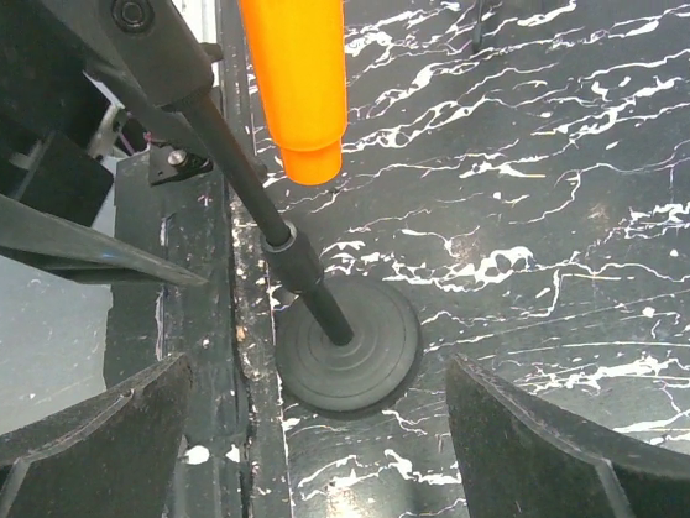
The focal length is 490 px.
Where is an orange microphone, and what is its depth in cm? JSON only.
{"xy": [297, 36], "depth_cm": 14.7}
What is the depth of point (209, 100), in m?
0.160
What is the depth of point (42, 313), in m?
0.462
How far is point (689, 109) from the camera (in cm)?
37.0
